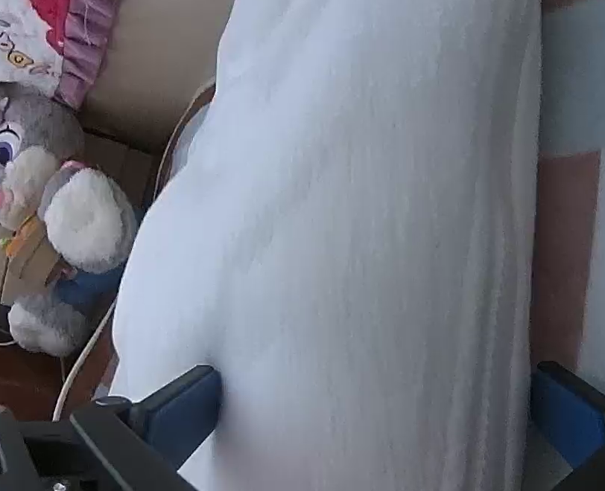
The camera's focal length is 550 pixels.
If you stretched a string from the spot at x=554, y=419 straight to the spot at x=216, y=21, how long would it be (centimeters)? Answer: 44.4 centimeters
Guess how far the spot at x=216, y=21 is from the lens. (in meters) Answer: I'd estimate 0.459 meters.
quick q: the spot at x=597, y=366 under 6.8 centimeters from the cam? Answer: No
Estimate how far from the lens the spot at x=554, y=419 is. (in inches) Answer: Looks like 4.2 inches.
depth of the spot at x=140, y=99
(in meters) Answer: 0.678 meters, roughly.
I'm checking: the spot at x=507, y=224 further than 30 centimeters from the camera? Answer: No
